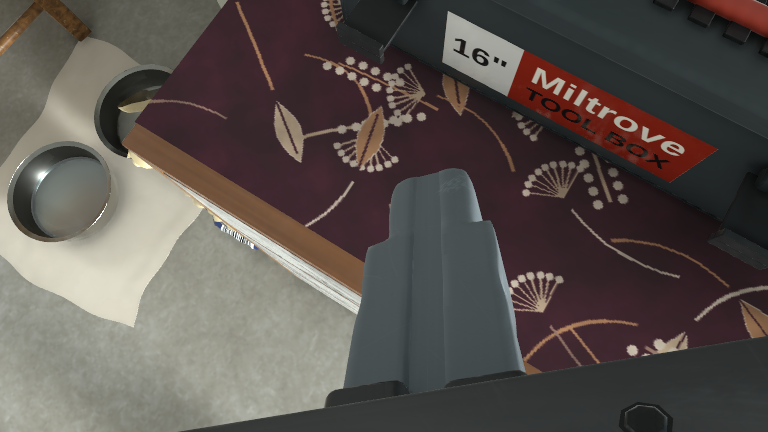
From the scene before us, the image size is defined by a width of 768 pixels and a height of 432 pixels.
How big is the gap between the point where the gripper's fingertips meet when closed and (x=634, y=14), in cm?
24.3

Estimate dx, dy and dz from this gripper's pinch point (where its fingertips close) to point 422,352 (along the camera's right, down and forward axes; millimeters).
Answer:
(-8, 25, -61)

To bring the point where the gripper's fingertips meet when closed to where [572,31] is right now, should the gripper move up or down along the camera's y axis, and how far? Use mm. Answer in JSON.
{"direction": "up", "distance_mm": 106}

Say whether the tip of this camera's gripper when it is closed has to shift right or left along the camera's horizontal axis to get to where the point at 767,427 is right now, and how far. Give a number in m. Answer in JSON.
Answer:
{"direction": "right", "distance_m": 0.020}

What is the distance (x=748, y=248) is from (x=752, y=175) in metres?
0.050

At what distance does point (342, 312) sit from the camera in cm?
118.9

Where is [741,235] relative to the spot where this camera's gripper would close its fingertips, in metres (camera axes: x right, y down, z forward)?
(0.205, 0.015, 0.198)

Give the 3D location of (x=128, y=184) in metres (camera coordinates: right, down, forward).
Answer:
(-0.573, -0.071, 1.279)

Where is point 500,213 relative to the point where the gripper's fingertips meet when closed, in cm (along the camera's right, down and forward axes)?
(7.8, 0.1, 30.0)

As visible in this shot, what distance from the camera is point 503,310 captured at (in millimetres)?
94

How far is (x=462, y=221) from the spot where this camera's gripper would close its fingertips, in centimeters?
3.1

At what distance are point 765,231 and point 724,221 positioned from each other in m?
0.024

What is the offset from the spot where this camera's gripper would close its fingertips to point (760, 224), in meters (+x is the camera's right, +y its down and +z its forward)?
(0.218, 0.008, 0.199)

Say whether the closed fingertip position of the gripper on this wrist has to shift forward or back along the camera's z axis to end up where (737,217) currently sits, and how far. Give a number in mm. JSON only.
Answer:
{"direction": "forward", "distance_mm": 201}

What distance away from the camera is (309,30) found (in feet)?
1.642

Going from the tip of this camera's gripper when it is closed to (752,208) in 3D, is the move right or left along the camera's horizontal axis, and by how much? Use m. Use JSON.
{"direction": "right", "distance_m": 0.214}

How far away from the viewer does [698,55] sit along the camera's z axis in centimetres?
31.7

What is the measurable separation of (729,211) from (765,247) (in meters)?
0.029

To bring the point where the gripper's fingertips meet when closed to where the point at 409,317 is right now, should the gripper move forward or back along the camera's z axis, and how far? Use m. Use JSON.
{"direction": "back", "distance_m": 0.053}

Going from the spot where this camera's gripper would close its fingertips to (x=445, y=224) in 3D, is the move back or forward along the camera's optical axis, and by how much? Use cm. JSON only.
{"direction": "back", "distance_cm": 3.0}
